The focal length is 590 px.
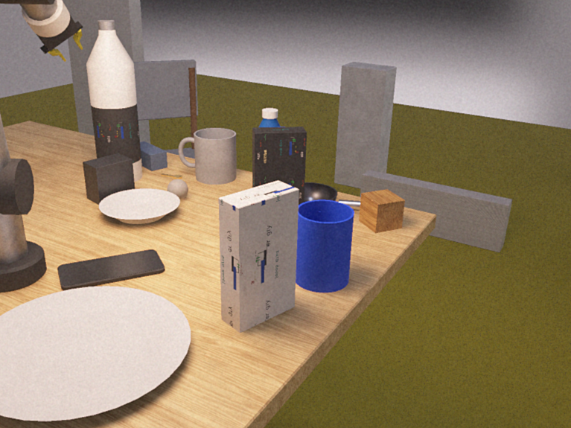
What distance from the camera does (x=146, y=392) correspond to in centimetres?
61.1

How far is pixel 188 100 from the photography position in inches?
101.34

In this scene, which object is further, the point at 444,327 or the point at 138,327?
the point at 444,327

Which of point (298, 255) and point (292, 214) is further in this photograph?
point (298, 255)

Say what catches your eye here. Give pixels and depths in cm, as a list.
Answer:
- block (381, 211): 99.8 cm
- plate (82, 352): 68.8 cm

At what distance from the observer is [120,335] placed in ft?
2.37

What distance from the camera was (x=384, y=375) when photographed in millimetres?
1965

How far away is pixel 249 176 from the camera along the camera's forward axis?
4.107 feet

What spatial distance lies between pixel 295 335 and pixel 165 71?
1977 millimetres

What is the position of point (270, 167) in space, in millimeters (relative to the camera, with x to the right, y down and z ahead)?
(-25, -76, 971)

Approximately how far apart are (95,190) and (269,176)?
0.34 metres

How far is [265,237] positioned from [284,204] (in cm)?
4.6

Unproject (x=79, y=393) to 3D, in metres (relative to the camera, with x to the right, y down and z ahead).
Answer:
(-0.218, 0.190, 0.623)

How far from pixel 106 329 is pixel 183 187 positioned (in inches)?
16.64

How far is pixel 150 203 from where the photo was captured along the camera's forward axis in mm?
1095

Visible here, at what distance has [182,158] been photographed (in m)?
1.23

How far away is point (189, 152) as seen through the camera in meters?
2.62

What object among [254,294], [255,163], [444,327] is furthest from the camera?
[444,327]
